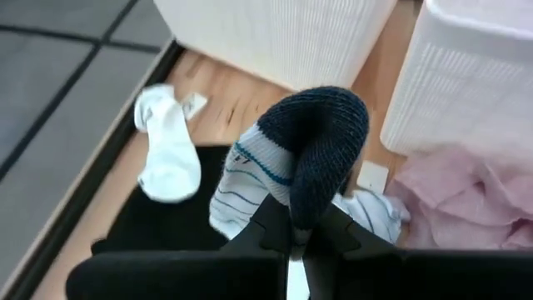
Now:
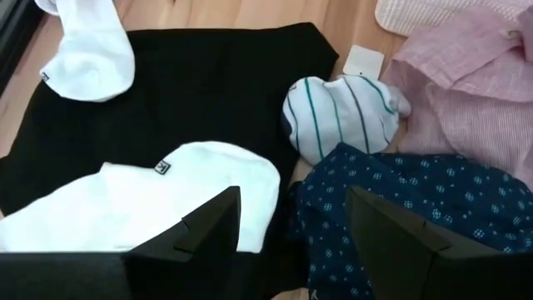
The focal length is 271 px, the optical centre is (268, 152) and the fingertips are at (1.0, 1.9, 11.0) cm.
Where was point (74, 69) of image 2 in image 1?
[160, 177]
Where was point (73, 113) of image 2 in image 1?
[155, 213]
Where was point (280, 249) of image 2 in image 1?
out of view
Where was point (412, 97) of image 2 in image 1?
[411, 206]
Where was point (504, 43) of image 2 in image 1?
[470, 178]
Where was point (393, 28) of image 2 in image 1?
[394, 150]
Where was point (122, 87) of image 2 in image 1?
[192, 192]
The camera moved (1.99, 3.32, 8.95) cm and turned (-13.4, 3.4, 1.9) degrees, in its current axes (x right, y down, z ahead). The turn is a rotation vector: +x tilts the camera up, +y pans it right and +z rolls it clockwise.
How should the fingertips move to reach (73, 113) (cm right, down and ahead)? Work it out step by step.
In image 1: (155, 213)
Lens distortion: small
Corrected for the turn = (155, 213) rotated by (13.4, -3.4, -1.9) degrees = (140, 153)
Parallax in x = 140 - 73 = 67 px
Pixels from centre = 140 - 268 = -128 px
Depth = (focal length * move right - pixels from centre * move ahead) / parallax = (271 * 1.99 - (-128) * 8.95) / 67 = (539.29 - (-1145.6)) / 67 = 1684.89 / 67 = 25.1 cm
Right of the camera ~ -18.3 cm
Down from the camera ~ -3.6 cm
From the fingertips = (right, down, depth) - fingertips = (-18.3, -3.6, 25.1) - (1.0, 1.9, 11.0) = (-19.3, -5.5, 14.1) cm
Between the fingers? no
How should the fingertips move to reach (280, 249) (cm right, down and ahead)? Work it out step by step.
In image 1: out of view, so can't triangulate
Depth ~ 20.1 cm
Right of the camera = (x - centre x) * depth / focal length = (280 - 268) * 20.1 / 271 = 0.9 cm
Down from the camera = (y - centre y) * depth / focal length = (249 - 152) * 20.1 / 271 = 7.2 cm
From the fingertips = (right, down, depth) - fingertips = (0.9, 7.2, 20.1) - (1.0, 1.9, 11.0) = (-0.1, 5.3, 9.1) cm
Between the fingers? no
